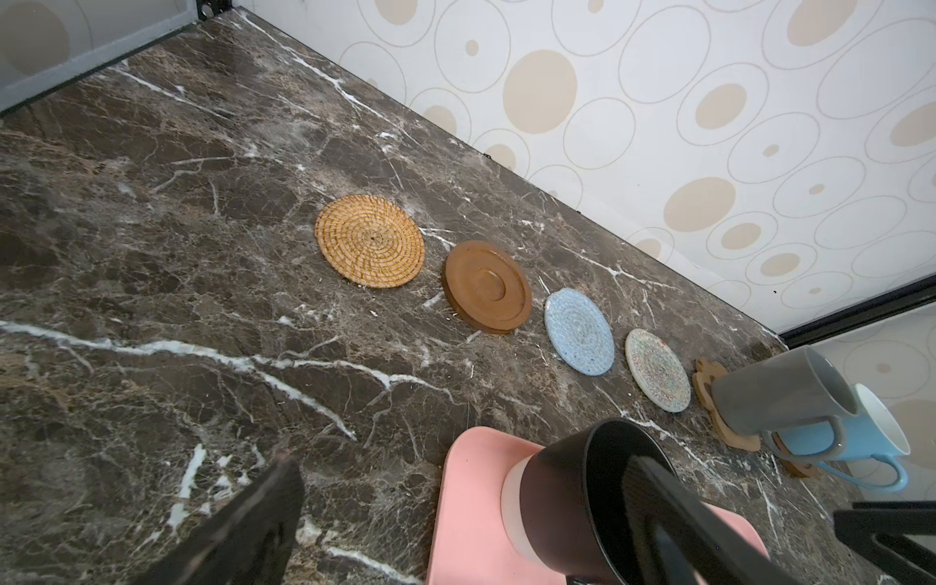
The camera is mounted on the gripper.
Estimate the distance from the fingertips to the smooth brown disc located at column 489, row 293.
27.2 centimeters
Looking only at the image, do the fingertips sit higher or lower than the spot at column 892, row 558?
higher
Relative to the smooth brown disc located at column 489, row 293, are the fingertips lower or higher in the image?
lower
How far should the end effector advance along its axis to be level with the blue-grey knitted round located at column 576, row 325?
27.8 centimeters
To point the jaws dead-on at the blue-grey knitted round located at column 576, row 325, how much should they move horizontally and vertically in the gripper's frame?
14.1 centimeters to the right; 12.6 centimeters down
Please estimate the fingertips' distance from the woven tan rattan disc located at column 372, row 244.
26.2 centimeters
